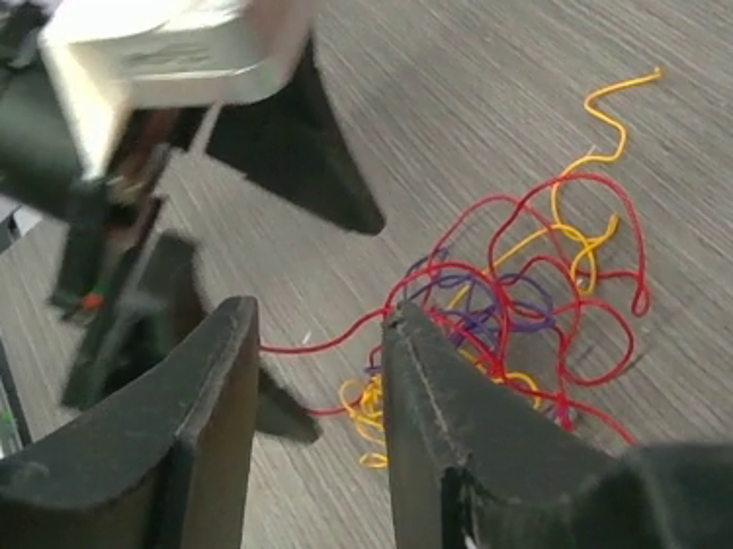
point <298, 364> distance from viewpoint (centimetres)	43.1
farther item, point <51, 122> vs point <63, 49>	point <51, 122>
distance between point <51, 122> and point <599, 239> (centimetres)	25.0
